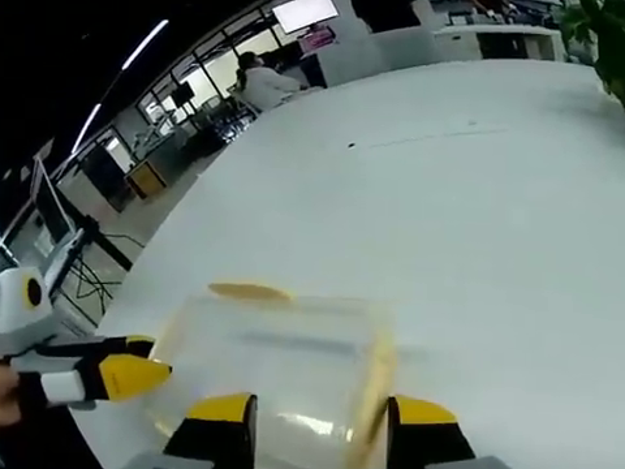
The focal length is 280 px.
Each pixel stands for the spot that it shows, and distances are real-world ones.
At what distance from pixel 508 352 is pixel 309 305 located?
6.24 inches

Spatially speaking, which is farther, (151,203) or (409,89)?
(151,203)

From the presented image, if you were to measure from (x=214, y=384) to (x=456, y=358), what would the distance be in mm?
191

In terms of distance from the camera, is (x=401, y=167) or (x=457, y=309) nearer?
(x=457, y=309)

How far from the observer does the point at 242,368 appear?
196 millimetres

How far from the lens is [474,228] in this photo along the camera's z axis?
221mm

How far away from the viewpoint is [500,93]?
41.6 centimetres

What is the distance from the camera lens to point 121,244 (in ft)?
10.31

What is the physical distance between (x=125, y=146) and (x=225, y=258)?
6.03m

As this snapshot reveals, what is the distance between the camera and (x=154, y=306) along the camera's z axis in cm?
36.3

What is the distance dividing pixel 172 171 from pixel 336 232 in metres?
4.43

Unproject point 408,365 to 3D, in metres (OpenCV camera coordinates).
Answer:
(0.066, 0.088, 0.163)

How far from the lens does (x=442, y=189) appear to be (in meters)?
0.28

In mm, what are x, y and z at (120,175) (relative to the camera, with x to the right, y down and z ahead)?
(-4026, -1362, 4646)

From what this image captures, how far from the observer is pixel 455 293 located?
0.19m

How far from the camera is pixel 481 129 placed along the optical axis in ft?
1.10

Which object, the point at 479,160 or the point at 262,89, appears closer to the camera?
the point at 479,160

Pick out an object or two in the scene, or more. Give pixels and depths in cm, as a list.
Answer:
- container (272, 387): 17.1 cm
